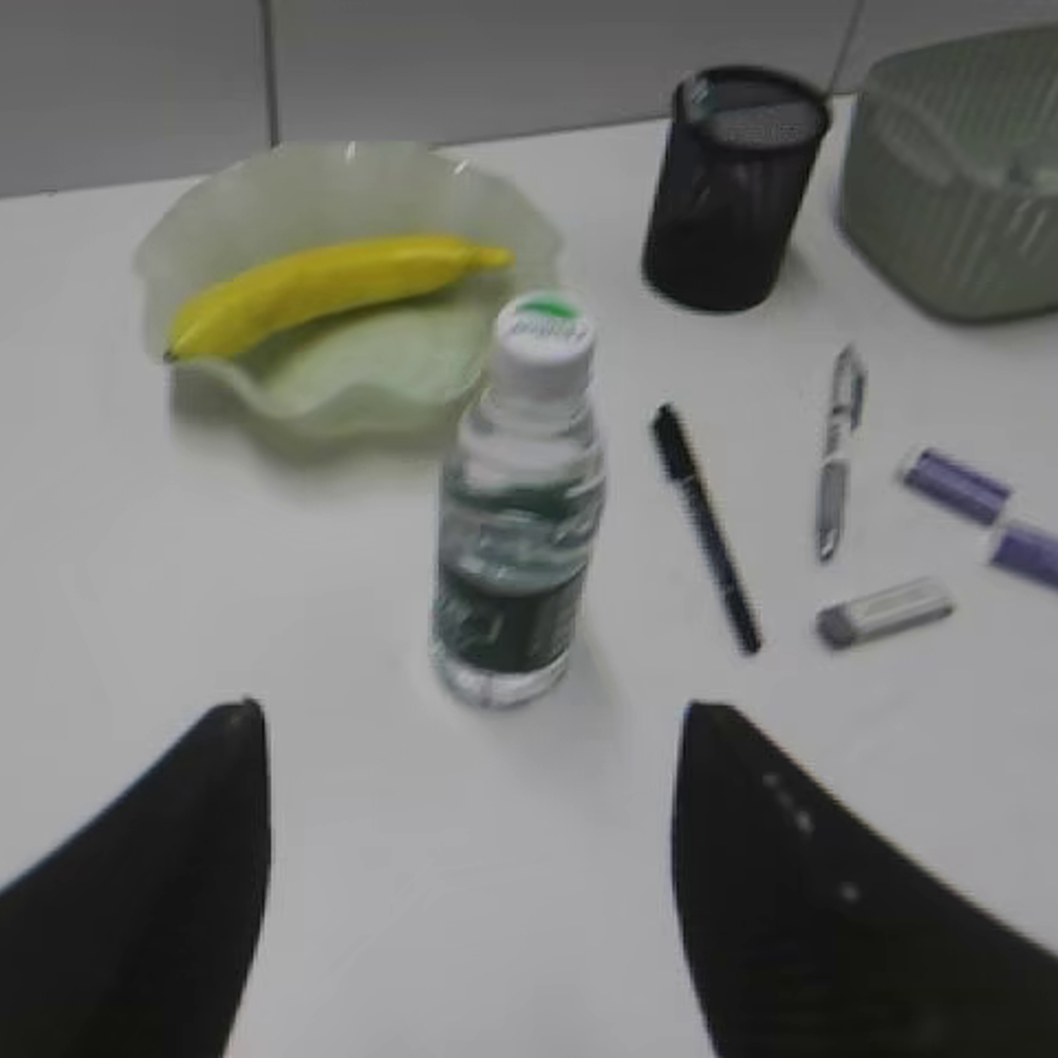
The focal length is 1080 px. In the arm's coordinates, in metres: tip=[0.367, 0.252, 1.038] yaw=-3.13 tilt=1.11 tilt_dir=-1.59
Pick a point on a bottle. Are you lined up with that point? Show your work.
Bottle: at (516, 543)
Spot straight below the gripper: below the picture
Offset right in the picture ≈ 0.030 m
Offset up in the picture ≈ 0.171 m
Picture right, in the arm's axes = (cos(yaw), sin(yaw)) = (cos(-3.13), sin(-3.13)) = (-1.000, -0.012)
Picture up, in the arm's axes = (-sin(yaw), cos(yaw)) = (0.012, -1.000)
Move = offset right × picture right + offset up × picture up = 0.030 × (-1.000, -0.012) + 0.171 × (0.012, -1.000) = (-0.028, -0.171) m
Goal = tip + move = (0.367, 0.252) + (-0.028, -0.171) = (0.339, 0.081) m
Distance to move = √((-0.028)² + (-0.171)²) = 0.173 m
Lined up (within 0.02 m)? 0.173 ≥ 0.02, so no
